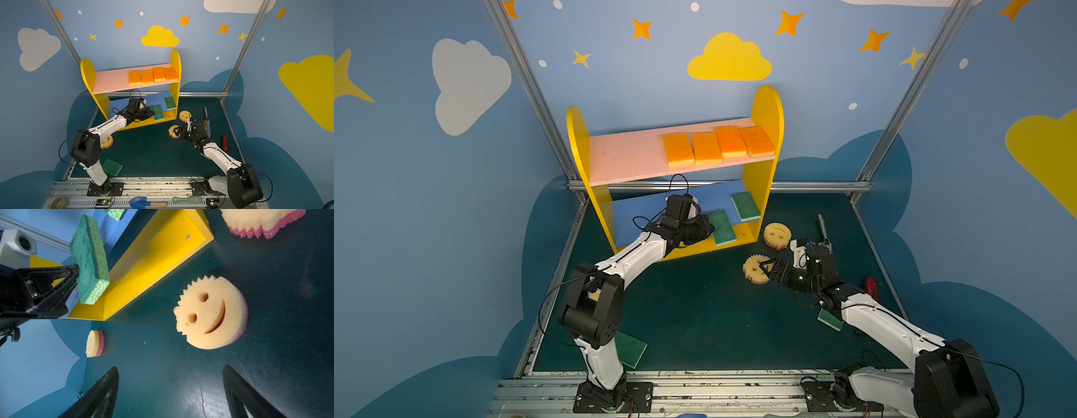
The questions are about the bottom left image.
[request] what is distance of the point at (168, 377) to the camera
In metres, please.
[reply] about 0.243 metres
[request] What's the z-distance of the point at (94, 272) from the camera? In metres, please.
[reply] about 0.160 metres
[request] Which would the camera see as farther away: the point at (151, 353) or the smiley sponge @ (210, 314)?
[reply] the point at (151, 353)
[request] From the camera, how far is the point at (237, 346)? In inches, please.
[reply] about 6.7 inches
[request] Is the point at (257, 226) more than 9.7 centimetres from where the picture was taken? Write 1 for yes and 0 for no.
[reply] 1
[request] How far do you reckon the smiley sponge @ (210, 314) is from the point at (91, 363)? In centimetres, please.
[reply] about 62.7 centimetres
